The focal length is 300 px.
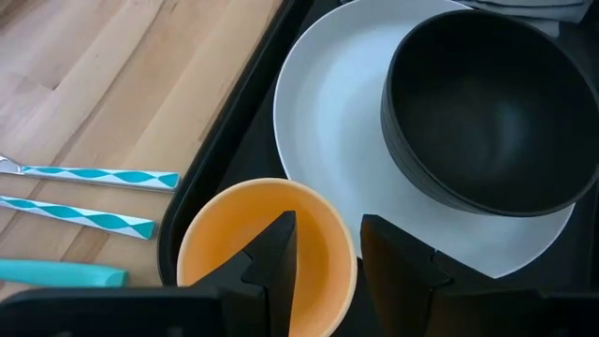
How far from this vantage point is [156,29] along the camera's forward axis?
0.282 metres

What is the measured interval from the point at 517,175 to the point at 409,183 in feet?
0.263

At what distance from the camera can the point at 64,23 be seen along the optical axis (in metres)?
0.275

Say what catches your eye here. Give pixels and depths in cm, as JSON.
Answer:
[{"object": "cup", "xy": [225, 233], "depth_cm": 16.2}]

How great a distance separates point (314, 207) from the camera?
0.157m

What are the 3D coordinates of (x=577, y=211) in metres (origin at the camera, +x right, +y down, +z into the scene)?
(0.243, 0.035, 0.264)

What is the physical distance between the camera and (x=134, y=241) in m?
0.227

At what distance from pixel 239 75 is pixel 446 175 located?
0.204 metres

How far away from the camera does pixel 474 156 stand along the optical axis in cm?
26.0

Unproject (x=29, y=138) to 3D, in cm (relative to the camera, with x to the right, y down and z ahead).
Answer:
(-22.1, -2.7, 24.3)

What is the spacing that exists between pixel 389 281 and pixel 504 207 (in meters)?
0.183

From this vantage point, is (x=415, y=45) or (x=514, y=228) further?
(x=514, y=228)

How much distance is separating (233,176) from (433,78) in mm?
183

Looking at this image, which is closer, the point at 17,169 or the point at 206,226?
the point at 206,226

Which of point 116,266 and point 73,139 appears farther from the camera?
point 73,139

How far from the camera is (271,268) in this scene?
6.5 cm

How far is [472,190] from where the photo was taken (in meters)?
0.246

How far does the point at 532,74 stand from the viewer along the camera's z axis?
0.229m
